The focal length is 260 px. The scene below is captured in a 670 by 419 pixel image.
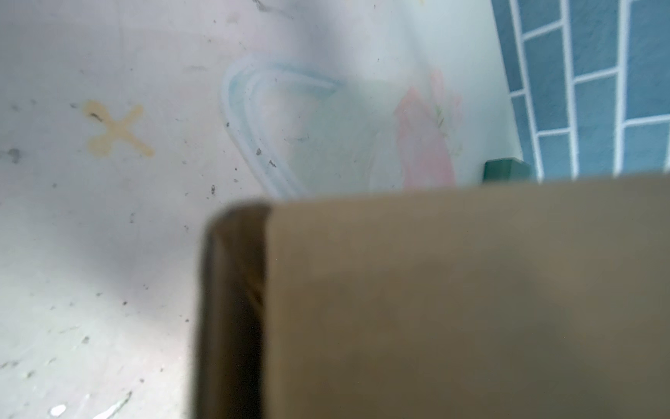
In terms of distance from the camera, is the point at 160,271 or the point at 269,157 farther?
the point at 269,157

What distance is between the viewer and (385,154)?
0.197 metres

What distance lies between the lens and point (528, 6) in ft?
0.994

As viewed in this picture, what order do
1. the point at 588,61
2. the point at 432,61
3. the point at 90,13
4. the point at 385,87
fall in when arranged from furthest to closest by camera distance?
the point at 588,61 > the point at 432,61 > the point at 385,87 > the point at 90,13

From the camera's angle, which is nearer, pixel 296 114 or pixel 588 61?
pixel 296 114

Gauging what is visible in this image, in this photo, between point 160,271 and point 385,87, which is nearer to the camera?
point 160,271

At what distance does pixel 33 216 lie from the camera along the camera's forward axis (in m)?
0.087

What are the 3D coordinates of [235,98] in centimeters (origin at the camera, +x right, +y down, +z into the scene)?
(-4.9, -4.9, 12.8)

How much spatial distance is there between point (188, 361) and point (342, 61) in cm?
17.8

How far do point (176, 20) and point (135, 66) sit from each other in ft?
0.085

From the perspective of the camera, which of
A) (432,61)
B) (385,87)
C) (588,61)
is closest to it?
(385,87)

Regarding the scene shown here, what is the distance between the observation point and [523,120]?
0.383 metres

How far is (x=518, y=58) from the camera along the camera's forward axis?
13.37 inches

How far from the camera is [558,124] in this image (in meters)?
0.361

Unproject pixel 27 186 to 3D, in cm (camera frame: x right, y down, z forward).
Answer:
(-10.4, -0.8, 8.6)

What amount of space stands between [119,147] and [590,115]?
46.8 centimetres

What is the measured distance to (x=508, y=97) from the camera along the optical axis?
0.332 m

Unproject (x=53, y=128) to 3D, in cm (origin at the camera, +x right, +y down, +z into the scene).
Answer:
(-9.8, -2.6, 9.0)

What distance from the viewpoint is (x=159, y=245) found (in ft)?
0.360

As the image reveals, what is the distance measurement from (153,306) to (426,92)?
234 mm

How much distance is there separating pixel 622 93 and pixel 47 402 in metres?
0.511

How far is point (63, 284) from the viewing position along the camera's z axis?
0.300ft

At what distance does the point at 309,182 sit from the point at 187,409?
12.5 centimetres
